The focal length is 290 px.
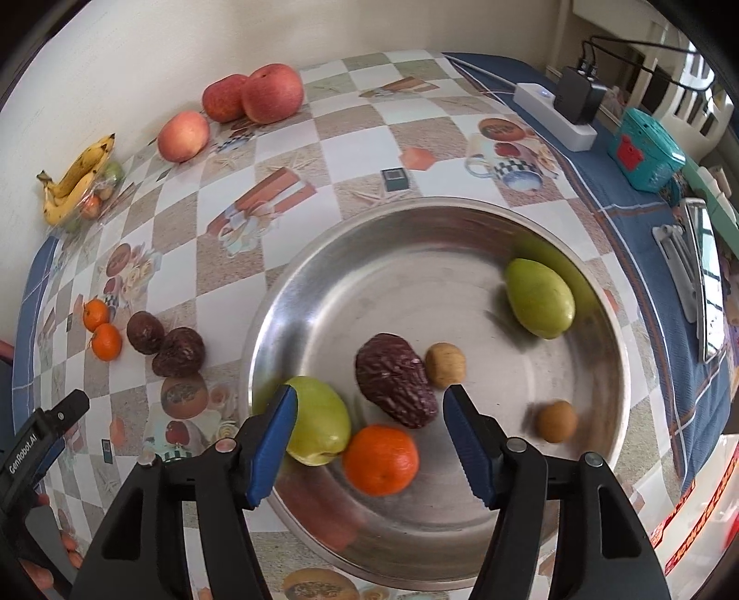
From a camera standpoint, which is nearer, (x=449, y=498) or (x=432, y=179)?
(x=449, y=498)

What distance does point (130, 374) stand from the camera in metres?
0.187

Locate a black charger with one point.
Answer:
[580, 96]

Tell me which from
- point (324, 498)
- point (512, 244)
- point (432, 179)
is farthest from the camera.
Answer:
point (432, 179)

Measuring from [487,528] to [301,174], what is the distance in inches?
11.90

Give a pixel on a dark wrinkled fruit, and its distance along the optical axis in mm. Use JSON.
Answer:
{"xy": [395, 381], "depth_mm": 138}

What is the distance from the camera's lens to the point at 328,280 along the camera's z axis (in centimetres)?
17.6

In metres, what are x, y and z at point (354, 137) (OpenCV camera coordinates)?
(-0.013, -0.169, 0.228)

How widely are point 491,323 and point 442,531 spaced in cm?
13.7

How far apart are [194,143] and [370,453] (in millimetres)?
375

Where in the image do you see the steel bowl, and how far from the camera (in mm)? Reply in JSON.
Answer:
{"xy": [462, 222], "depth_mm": 172}

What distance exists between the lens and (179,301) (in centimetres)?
20.3

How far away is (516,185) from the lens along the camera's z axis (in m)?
0.203

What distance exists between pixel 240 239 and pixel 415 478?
21.9cm

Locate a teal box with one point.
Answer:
(645, 155)

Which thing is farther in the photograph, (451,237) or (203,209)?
(203,209)

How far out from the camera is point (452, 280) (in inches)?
7.19

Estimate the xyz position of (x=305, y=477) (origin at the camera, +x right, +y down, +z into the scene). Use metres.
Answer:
(-0.036, 0.093, 0.142)

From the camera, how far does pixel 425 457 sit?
0.495 feet

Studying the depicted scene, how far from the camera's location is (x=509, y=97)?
258mm

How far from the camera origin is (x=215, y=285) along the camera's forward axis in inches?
7.99
